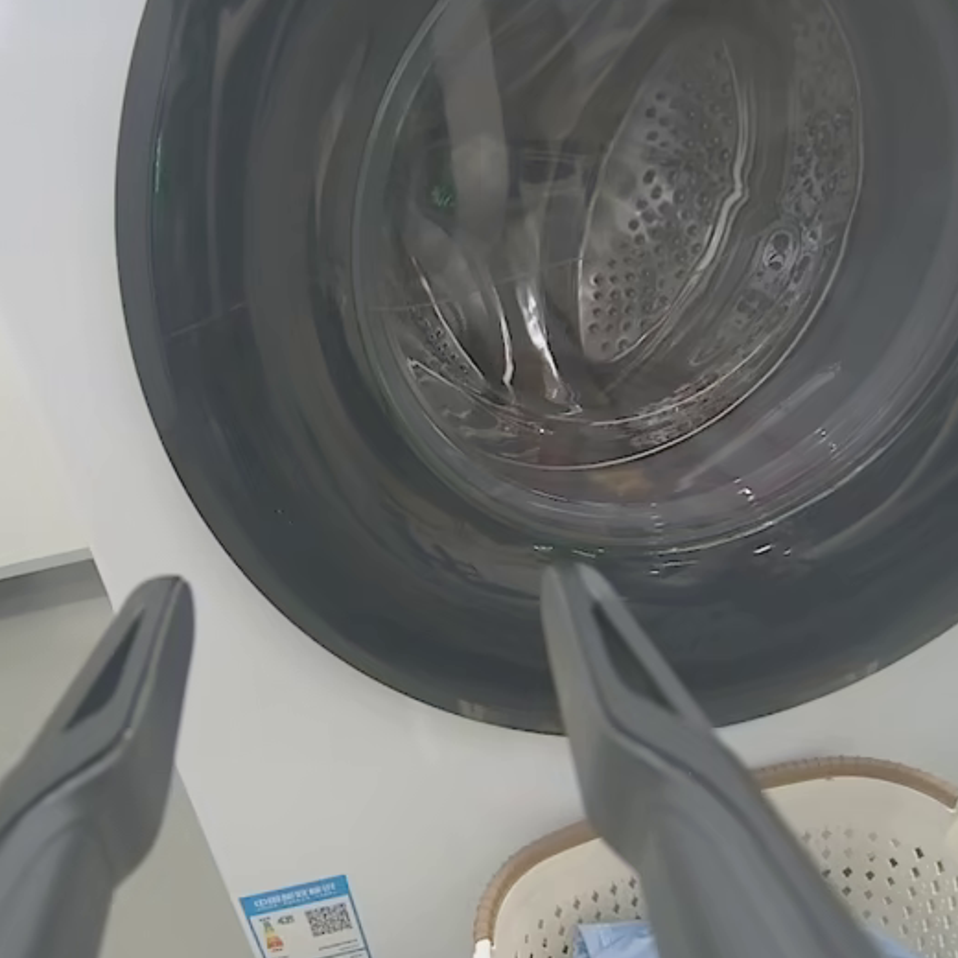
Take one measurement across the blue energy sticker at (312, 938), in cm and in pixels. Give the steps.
Actual size ≈ 6.5 cm
Edges: (263, 954), (359, 923)
Apparent size = √((359 − 263)² + (954 − 923)²) = 101 px
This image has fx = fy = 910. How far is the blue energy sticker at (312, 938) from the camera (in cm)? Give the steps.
Depth = focal length × actual size ÷ apparent size = 910 × 6.5 ÷ 101 = 58.6 cm
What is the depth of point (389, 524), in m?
0.436
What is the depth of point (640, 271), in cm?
46.3
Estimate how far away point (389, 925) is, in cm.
57.0
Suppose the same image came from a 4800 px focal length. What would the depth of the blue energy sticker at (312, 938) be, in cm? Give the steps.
Depth = focal length × actual size ÷ apparent size = 4800 × 6.5 ÷ 101 = 308.9 cm
